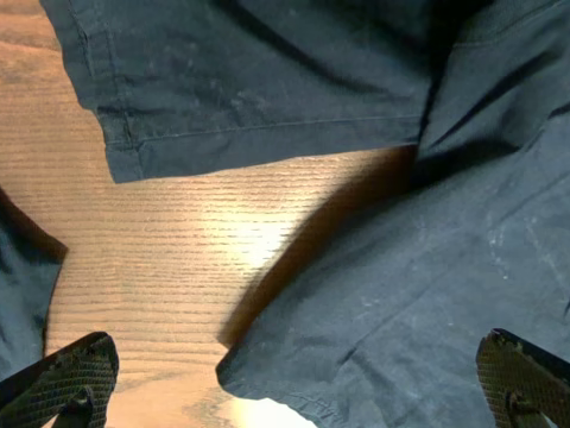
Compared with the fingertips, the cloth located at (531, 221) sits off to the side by 13 cm to the right.
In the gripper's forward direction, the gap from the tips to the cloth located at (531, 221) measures 12 cm.
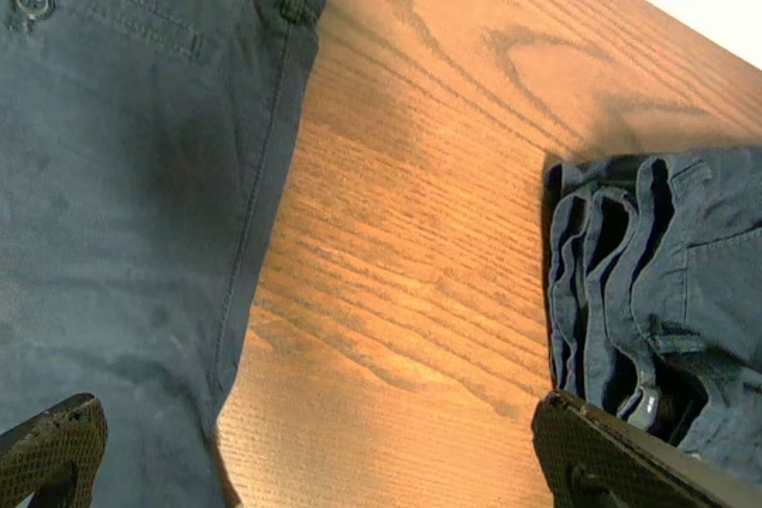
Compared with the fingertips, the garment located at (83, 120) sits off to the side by 10 cm to the left.
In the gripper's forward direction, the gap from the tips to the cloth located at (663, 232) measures 24 cm.
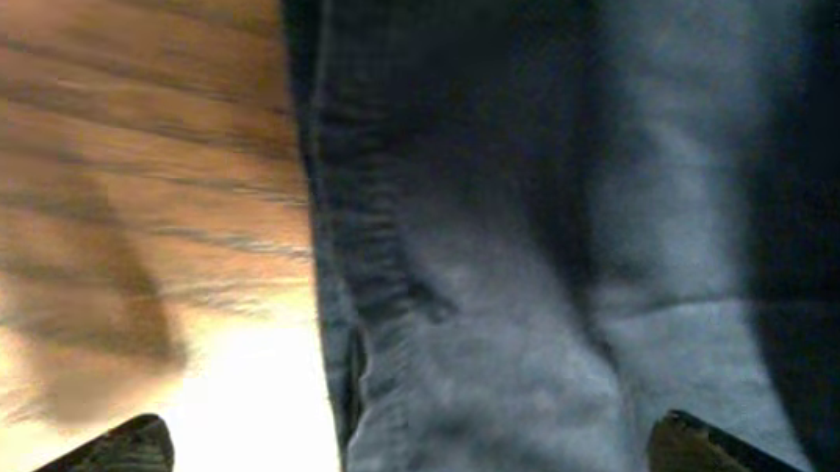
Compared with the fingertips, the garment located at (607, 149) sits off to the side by 5 cm to the right.
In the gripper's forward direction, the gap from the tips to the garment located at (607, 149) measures 5 cm.
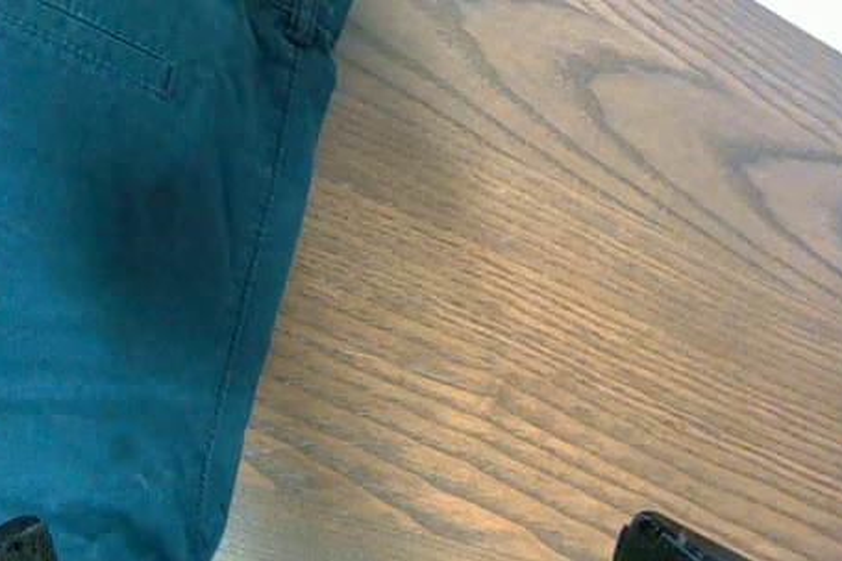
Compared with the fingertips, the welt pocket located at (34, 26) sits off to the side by 10 cm to the left.
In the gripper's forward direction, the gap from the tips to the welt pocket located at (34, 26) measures 15 cm.
